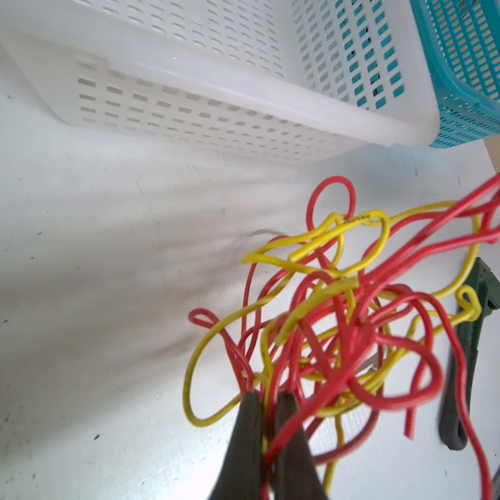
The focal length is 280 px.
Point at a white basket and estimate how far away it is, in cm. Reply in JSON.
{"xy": [196, 87], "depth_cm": 10.2}
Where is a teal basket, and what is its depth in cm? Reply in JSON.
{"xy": [484, 98], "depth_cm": 25.8}
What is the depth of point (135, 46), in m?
0.089
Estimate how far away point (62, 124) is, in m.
0.166
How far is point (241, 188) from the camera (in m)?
0.221
